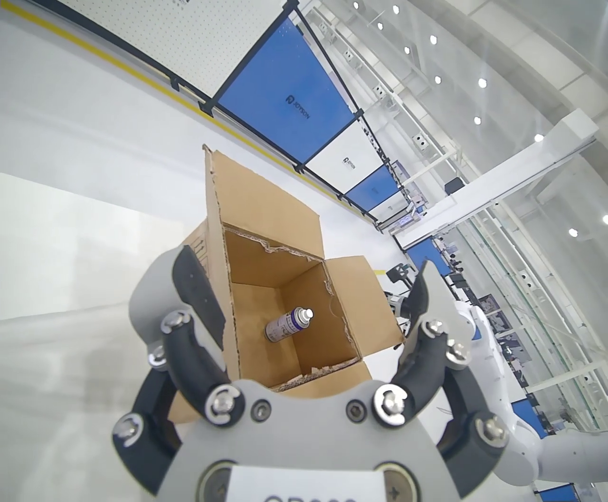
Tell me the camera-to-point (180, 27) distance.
1.50 m or so.
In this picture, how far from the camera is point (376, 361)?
That's 2.16 m.
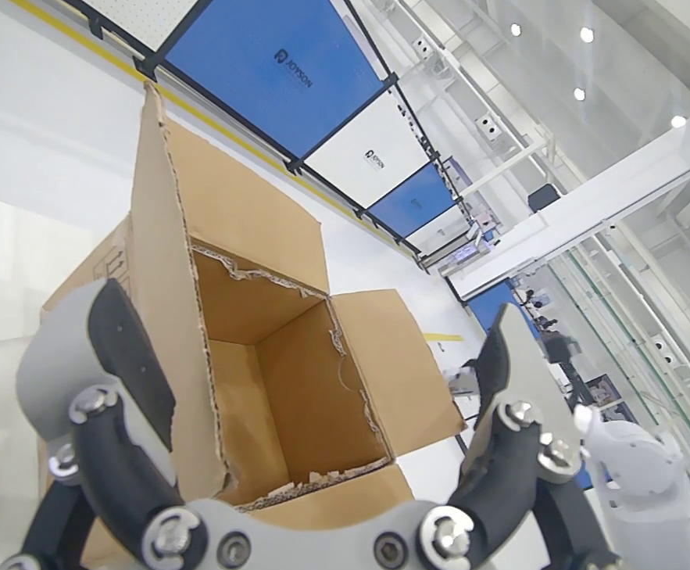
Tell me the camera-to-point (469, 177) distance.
7.18 m or so.
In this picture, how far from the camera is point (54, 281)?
That's 0.37 m.
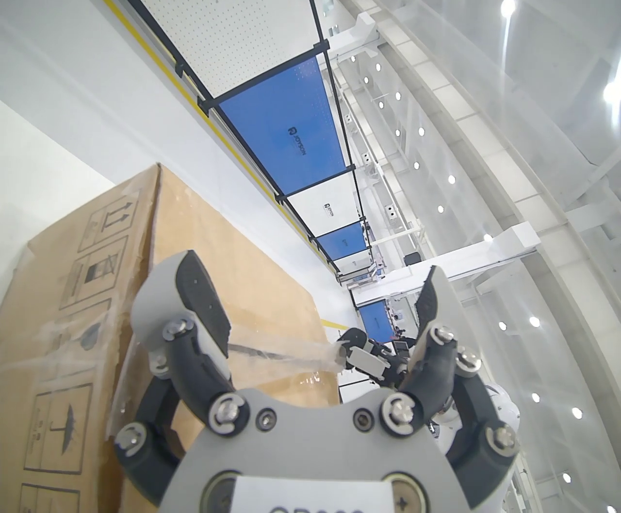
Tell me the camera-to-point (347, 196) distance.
3.34 m or so.
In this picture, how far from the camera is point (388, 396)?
That's 0.06 m.
